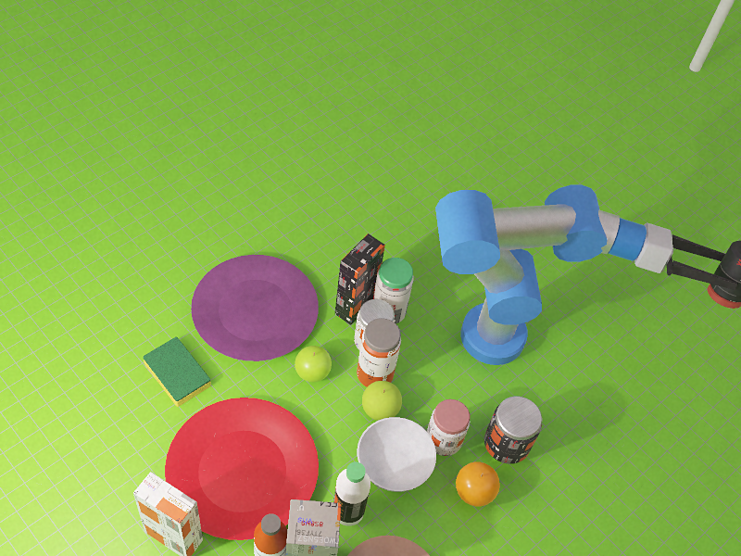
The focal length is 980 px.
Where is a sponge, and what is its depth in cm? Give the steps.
Location: (177, 372)
Edges: (159, 384), (193, 358)
Size in pixels = √((193 - 159)² + (384 - 358)²) = 43 px
Physical size ≈ 7.7 cm
Depth = focal length × physical size / size in pixels = 980 × 7.7 / 43 = 175.5 cm
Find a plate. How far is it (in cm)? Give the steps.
Location: (255, 308)
Edges: (191, 308), (318, 308)
Size in pixels = 318 - 191 = 127 px
Physical size ≈ 24.4 cm
Depth = focal length × physical size / size in pixels = 980 × 24.4 / 127 = 188.3 cm
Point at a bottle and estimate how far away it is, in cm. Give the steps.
Location: (270, 537)
Edges: (254, 534), (286, 534)
Size in pixels = 286 - 254 = 32 px
Physical size ≈ 5.0 cm
Depth = focal length × physical size / size in pixels = 980 × 5.0 / 32 = 153.1 cm
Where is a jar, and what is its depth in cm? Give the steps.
Location: (513, 430)
Edges: (491, 418), (535, 440)
Size in pixels = √((535 - 491)² + (440 - 418)²) = 49 px
Physical size ≈ 8.4 cm
Depth = focal length × physical size / size in pixels = 980 × 8.4 / 49 = 168.0 cm
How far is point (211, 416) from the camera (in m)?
1.746
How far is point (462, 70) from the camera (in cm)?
233.1
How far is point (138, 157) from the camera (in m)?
2.093
